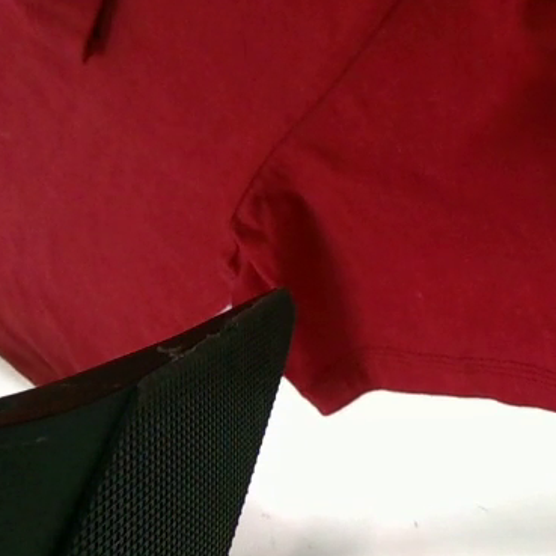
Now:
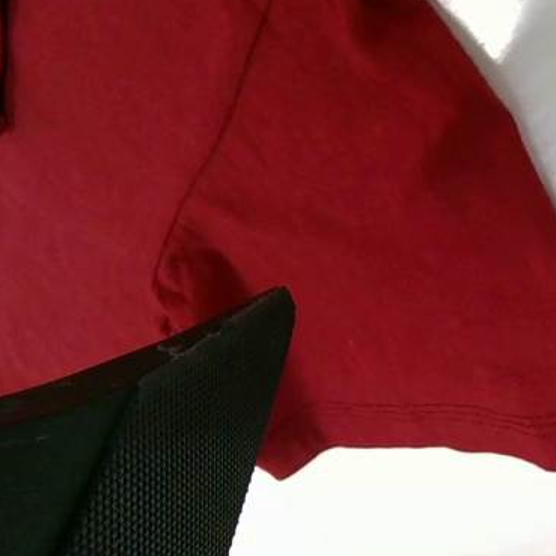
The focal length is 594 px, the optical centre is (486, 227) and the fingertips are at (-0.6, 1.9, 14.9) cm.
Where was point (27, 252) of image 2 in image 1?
[89, 172]
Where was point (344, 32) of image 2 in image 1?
[501, 10]
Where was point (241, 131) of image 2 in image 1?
[355, 86]
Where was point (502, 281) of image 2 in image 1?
out of view
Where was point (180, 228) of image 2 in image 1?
[268, 169]
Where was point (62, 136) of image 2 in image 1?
[158, 66]
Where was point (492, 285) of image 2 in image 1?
out of view
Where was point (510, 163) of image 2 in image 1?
out of view
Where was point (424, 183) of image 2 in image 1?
[533, 154]
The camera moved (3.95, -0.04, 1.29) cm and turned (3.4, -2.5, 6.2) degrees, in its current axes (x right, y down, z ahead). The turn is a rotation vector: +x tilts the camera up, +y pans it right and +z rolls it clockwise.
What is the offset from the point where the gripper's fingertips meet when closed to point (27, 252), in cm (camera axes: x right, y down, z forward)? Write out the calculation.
In image 1: (89, 172)
Lens distortion: small
With the camera's turn undone = (89, 172) rotated by (-3.4, 2.5, -6.2) degrees = (124, 249)
Disparity in x = 124 − 27 = 97 px
Pixels from centre = 124 − 486 = -362 px
Depth = (focal length × move right − pixels from centre × move ahead) / disparity = (594 × 3.95 − (-362) × 1.29) / 97 = (2346.3 − (-466.98)) / 97 = 2813.28 / 97 = 29.0 cm
Right of the camera ≈ -22.7 cm
Down from the camera ≈ 1.2 cm
From the fingertips = (right, down, depth) − fingertips = (-22.7, 1.2, 29.0) − (-0.6, 1.9, 14.9) = (-22.1, -0.7, 14.1) cm
Would closing now pinch that exact spot? no
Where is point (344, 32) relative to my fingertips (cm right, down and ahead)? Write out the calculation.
In image 1: (501, 10)
Lens distortion: small
With the camera's turn undone = (501, 10) rotated by (-3.4, 2.5, -6.2) degrees = (505, 47)
Disparity in x = 505 − 344 = 161 px
Pixels from centre = 505 − 486 = 19 px
Depth = (focal length × move right − pixels from centre × move ahead) / disparity = (594 × 3.95 − 19 × 1.29) / 161 = (2346.3 − 24.51) / 161 = 2321.79 / 161 = 14.4 cm
Right of the camera = (x − centre x) × depth / focal length = (344 − 486) × 14.4 / 594 = -3.4 cm
Down from the camera = (y − centre y) × depth / focal length = (32 − 227) × 14.4 / 594 = -4.7 cm
From the fingertips = (right, down, depth) − fingertips = (-3.4, -4.7, 14.4) − (-0.6, 1.9, 14.9) = (-2.8, -6.6, -0.5) cm
Would closing now pinch that exact spot? no
